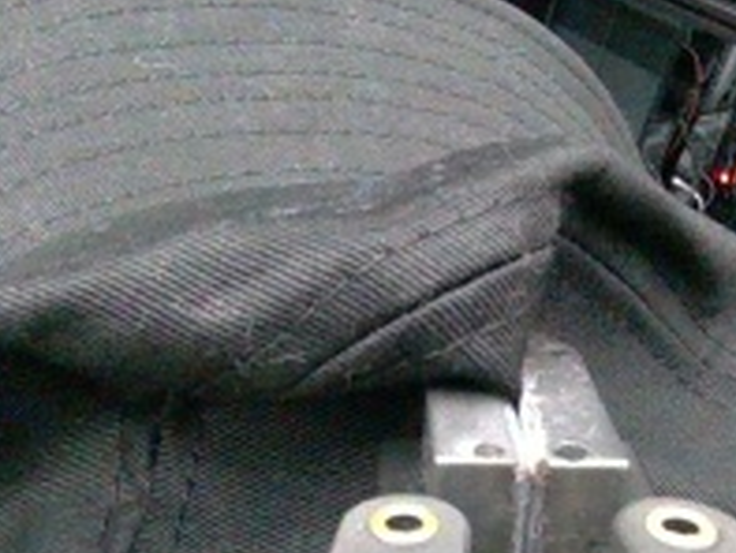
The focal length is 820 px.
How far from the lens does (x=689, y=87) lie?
1643 mm

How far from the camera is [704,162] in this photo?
183.0 centimetres

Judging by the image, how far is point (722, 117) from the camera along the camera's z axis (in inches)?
70.12

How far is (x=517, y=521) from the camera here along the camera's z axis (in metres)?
0.079

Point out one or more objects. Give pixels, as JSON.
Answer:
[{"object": "hat", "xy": [110, 259]}]

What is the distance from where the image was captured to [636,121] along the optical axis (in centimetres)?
141.9
